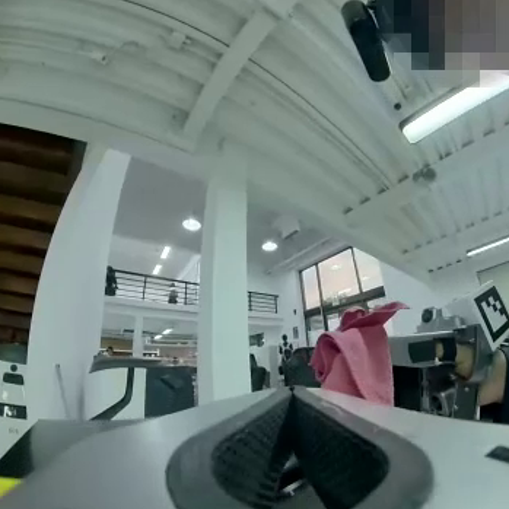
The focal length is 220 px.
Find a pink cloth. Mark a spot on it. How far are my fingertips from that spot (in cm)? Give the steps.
Where the fingertips would meet: at (302, 382), depth: about 11.0 cm
Pink cloth: at (352, 356), depth: about 17.6 cm
Ahead = object depth - fingertip depth = 17.6 - 11.0 = 6.6 cm
Right of the fingertips: about 4.6 cm
Down from the fingertips: about 1.1 cm
Distance = sqrt(ahead^2 + right^2 + down^2) = sqrt(6.6^2 + 4.6^2 + 1.1^2) = 8.1 cm
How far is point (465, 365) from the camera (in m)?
0.182
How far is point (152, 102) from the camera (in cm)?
111.8
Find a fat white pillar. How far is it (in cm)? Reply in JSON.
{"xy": [222, 365], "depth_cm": 102.8}
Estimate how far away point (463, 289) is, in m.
4.276
